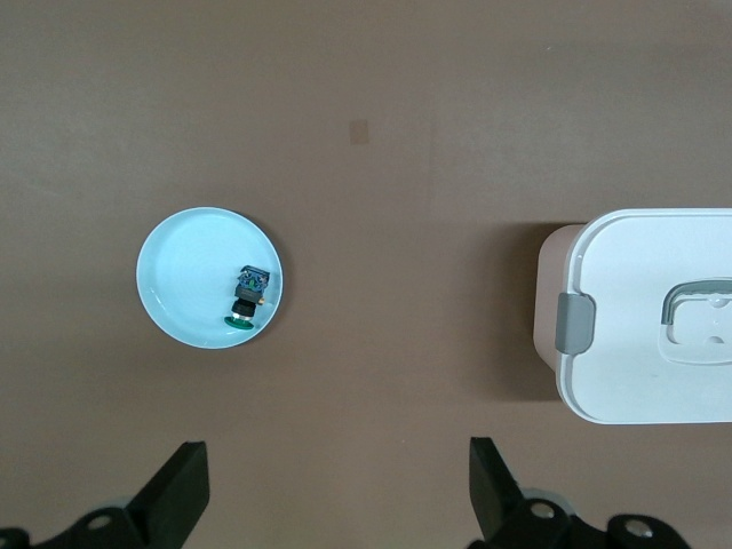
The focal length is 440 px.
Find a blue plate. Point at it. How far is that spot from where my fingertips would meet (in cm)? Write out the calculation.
Where the fingertips would meet: pixel (342, 446), depth ≈ 16.4 cm
Blue plate: pixel (191, 260), depth ≈ 58.3 cm
Forward = object depth - fingertip depth = 58.3 - 16.4 = 41.9 cm
Right of the fingertips ≈ -22.5 cm
Down from the fingertips ≈ -8.8 cm
Total distance = √(forward² + right² + down²) = √(41.9² + (-22.5)² + (-8.8)²) = 48.4 cm
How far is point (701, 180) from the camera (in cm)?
59.5
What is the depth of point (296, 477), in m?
0.644
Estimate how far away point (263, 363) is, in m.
0.612
